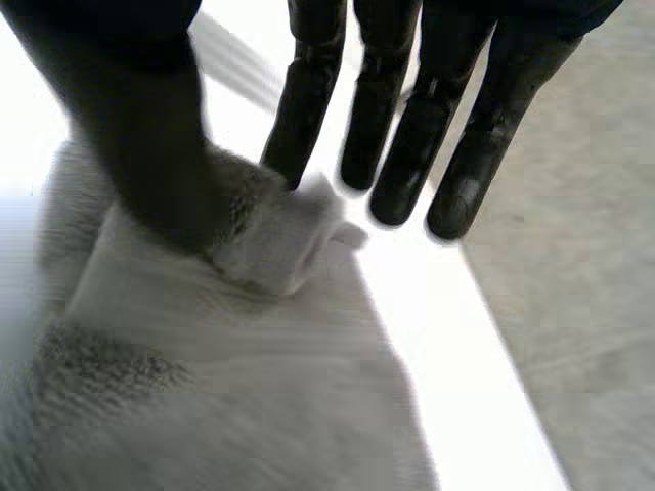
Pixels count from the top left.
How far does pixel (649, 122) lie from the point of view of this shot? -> 54.2 cm
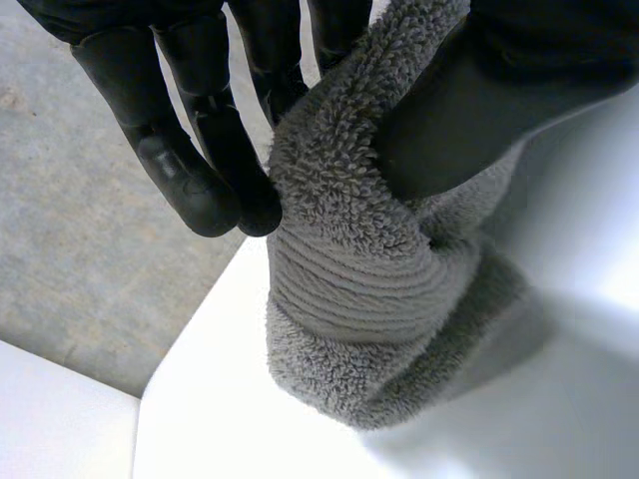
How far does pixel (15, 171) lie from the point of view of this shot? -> 58.5 cm
